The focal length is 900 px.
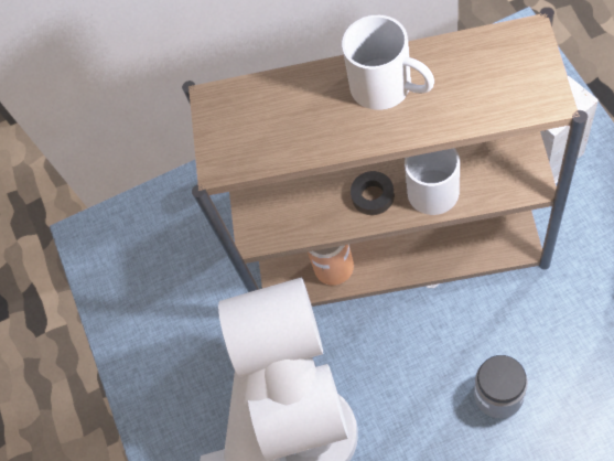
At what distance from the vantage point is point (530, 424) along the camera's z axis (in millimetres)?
1358

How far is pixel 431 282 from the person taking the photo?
4.807 ft

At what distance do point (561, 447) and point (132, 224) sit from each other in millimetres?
815

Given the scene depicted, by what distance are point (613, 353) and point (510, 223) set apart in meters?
0.262

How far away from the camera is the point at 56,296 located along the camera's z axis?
2496 mm

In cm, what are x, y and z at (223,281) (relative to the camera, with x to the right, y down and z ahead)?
(-14.4, 8.8, 153.3)

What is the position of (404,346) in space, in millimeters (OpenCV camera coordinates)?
(156, 187, 1438)

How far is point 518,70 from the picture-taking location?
109.8cm

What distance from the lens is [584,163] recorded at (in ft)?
5.012

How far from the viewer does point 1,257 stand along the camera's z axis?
2575 mm

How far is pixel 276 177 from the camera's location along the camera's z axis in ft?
3.570

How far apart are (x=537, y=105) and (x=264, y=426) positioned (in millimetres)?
550

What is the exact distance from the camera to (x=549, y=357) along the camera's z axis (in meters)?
1.396

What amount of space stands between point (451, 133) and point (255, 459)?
1.767 feet

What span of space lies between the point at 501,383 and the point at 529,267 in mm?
248

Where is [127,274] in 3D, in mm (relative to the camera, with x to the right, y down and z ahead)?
(-315, 76, 1566)

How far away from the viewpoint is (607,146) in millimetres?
1535

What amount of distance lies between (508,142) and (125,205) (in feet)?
2.319
